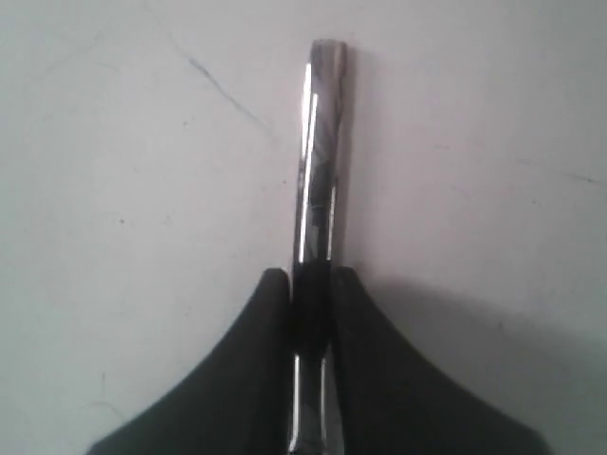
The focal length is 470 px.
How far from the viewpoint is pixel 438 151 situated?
121mm

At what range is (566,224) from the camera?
0.382ft

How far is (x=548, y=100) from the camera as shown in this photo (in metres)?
0.12

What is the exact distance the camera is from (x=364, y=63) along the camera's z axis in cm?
12.5

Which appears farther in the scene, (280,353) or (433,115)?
(433,115)

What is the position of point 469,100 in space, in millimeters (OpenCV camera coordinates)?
(43, -27, 121)

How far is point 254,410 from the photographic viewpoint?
0.236 ft

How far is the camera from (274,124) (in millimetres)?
128

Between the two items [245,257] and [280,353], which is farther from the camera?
[245,257]

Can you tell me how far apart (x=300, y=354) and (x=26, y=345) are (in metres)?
0.09

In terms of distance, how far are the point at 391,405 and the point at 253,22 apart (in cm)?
10.3

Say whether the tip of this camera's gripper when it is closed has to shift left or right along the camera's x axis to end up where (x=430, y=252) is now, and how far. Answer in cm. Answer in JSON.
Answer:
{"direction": "right", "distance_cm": 3.3}

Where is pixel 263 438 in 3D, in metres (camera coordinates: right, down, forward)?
(-0.005, 0.031, 0.063)

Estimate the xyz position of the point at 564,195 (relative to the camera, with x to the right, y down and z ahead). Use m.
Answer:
(0.065, -0.003, 0.117)

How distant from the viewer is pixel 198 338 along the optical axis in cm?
13.1

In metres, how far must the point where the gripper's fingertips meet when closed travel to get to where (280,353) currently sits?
0.03

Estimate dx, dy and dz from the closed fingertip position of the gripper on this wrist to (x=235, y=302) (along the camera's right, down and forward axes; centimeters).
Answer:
(-1.8, -0.5, 1.0)

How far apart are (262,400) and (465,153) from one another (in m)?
0.08

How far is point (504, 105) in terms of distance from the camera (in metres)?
0.12

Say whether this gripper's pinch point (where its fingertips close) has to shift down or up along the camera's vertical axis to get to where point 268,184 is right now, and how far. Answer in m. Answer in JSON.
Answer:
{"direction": "up", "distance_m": 0.038}

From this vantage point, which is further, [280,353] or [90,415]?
[90,415]

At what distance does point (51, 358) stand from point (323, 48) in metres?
0.12

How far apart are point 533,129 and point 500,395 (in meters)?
0.07

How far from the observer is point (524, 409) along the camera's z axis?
11.7cm
